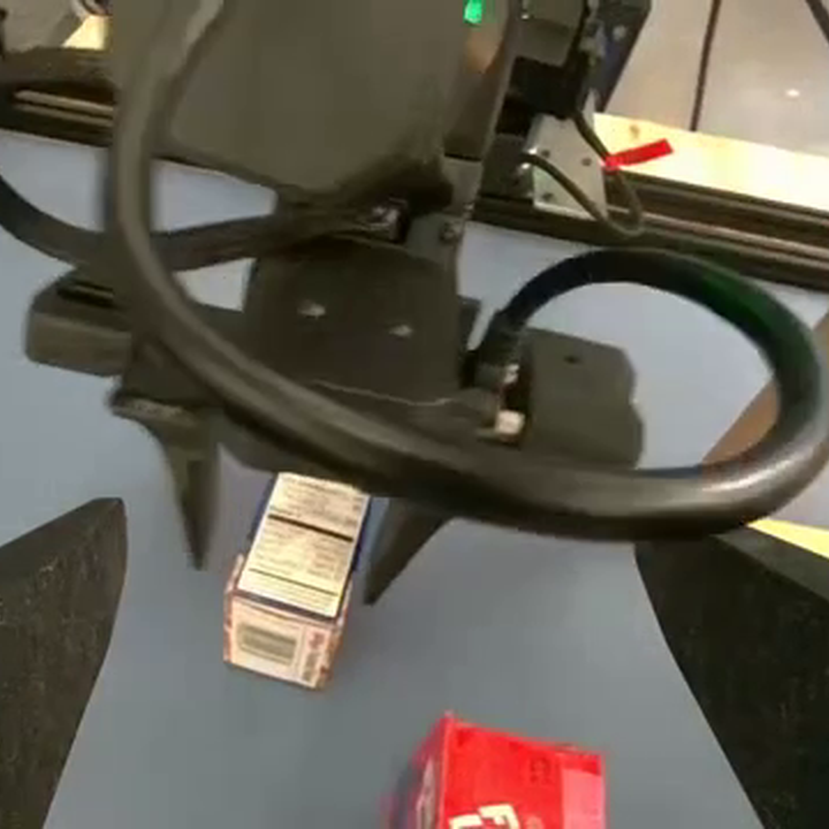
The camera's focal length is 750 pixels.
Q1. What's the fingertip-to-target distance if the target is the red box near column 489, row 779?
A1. approx. 11.1 cm

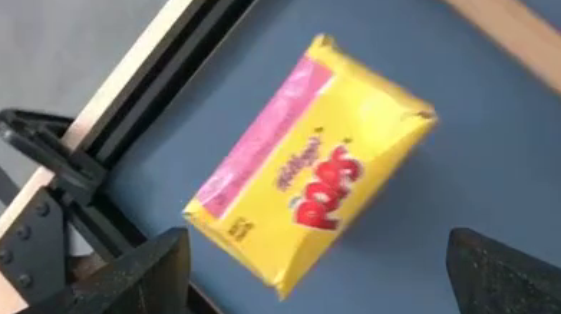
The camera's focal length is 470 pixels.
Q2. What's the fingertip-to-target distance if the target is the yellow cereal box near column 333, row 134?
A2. approx. 3.3 cm

